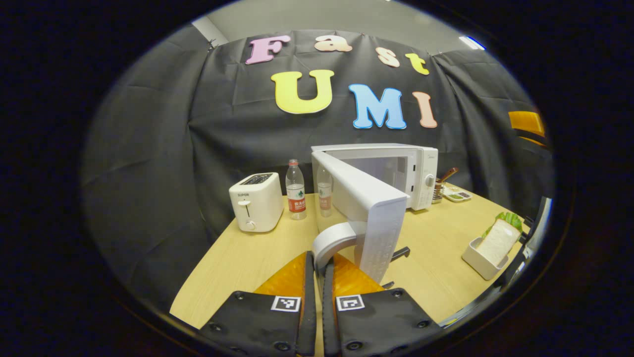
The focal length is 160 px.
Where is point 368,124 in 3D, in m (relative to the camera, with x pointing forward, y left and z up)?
(0.813, -0.294, 0.368)

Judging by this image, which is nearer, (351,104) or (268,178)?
(268,178)

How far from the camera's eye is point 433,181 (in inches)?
18.76

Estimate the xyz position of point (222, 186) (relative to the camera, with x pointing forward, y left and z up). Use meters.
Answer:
(0.759, 0.521, -0.030)

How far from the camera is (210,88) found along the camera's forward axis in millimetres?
621

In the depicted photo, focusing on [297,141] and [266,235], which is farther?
[297,141]

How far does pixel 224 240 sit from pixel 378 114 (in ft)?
3.341

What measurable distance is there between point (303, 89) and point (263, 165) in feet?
1.709

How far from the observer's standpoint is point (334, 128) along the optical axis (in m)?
0.788

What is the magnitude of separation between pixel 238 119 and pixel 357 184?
0.802 metres

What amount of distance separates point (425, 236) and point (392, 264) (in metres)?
0.176

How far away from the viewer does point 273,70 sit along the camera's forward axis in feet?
2.197

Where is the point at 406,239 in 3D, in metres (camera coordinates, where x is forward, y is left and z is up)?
(0.385, -0.266, -0.194)

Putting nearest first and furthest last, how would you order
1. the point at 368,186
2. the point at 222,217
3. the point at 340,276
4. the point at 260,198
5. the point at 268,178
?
the point at 340,276 → the point at 368,186 → the point at 260,198 → the point at 268,178 → the point at 222,217

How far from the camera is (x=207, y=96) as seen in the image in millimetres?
628

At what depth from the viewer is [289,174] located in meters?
0.566

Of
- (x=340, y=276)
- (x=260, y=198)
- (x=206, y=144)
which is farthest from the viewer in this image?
(x=206, y=144)

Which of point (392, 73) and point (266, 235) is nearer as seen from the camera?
point (266, 235)

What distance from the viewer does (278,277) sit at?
9.5cm

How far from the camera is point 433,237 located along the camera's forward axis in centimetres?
36.0

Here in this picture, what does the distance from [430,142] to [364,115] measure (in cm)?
52.5

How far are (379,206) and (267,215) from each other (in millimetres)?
443

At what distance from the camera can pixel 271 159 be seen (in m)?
0.773
